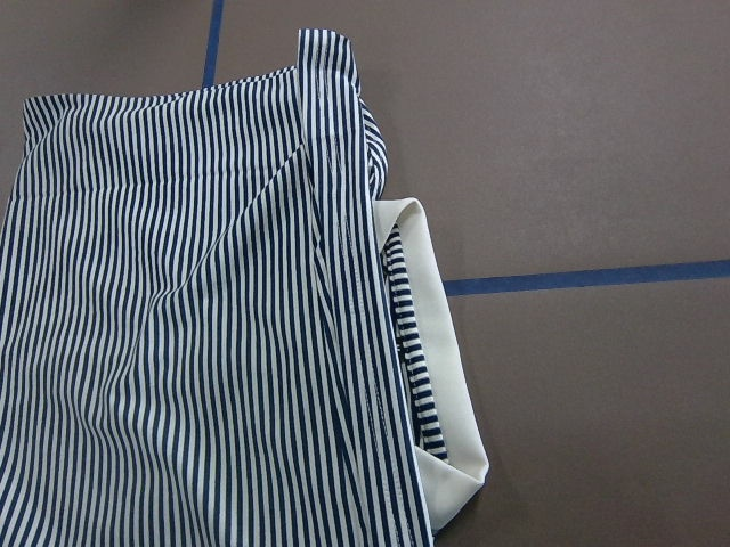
<question>I'm trying to figure out if the spot at pixel 229,173 or the spot at pixel 115,415 is closer to the camera. Which?</question>
<answer>It's the spot at pixel 115,415.</answer>
<question>Quick one: depth of the spot at pixel 522,519?</question>
<answer>Looks like 27.0 centimetres.</answer>
<question>Where along the depth axis is the spot at pixel 35,71, counting from the camera?</question>
<answer>Roughly 47.1 centimetres.</answer>
<question>The spot at pixel 600,168 vs the spot at pixel 270,96, which is nearer the lens?</question>
<answer>The spot at pixel 600,168 is in front.</answer>
<question>What's the range from the camera to the spot at pixel 248,423?</question>
<answer>Estimated at 30.8 centimetres.</answer>
<question>Please give distance of the spot at pixel 229,173 from the spot at pixel 522,519.</question>
<answer>roughly 28.9 centimetres</answer>
